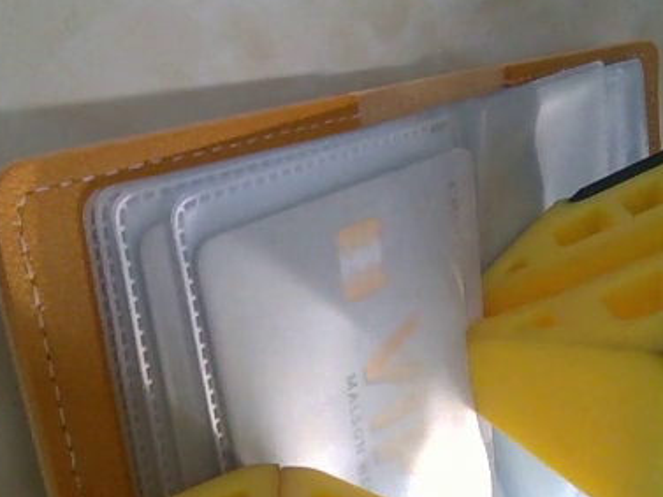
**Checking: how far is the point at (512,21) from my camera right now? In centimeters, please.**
Roughly 14.3 centimeters.

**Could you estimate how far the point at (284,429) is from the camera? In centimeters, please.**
Roughly 9.2 centimeters.

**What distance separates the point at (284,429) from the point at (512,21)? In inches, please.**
Roughly 3.8 inches.

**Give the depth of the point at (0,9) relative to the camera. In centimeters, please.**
Roughly 7.6 centimeters.

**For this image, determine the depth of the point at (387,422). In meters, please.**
Roughly 0.106 meters.

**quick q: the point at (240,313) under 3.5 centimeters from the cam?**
No.

